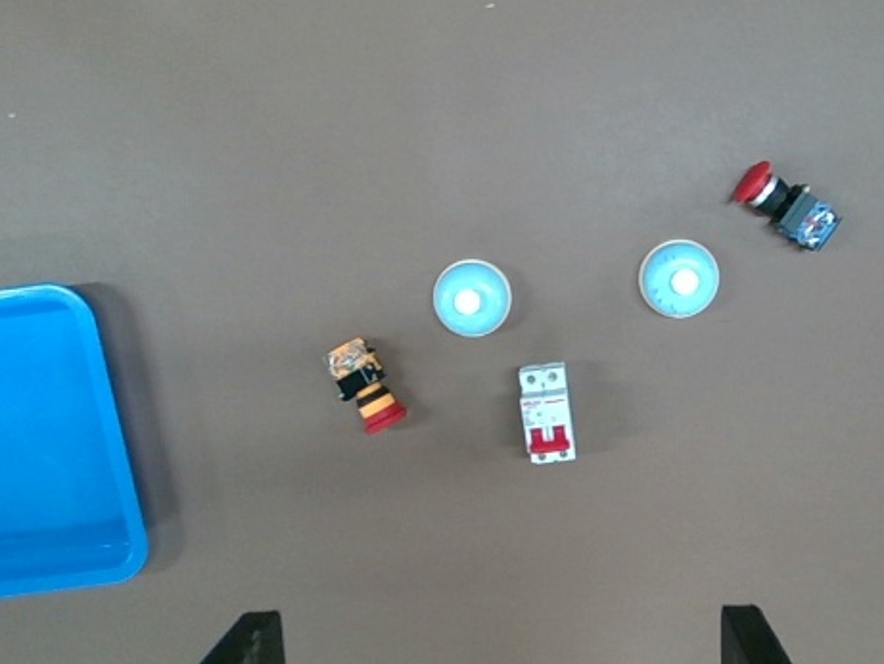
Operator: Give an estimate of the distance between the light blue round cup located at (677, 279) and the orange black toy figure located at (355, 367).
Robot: About 26.9 cm
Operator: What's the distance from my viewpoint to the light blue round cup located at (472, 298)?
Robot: About 58.6 cm
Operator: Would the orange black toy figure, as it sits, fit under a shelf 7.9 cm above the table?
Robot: Yes
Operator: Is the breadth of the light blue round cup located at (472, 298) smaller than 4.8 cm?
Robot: No
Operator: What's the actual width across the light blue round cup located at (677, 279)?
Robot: About 6.2 cm
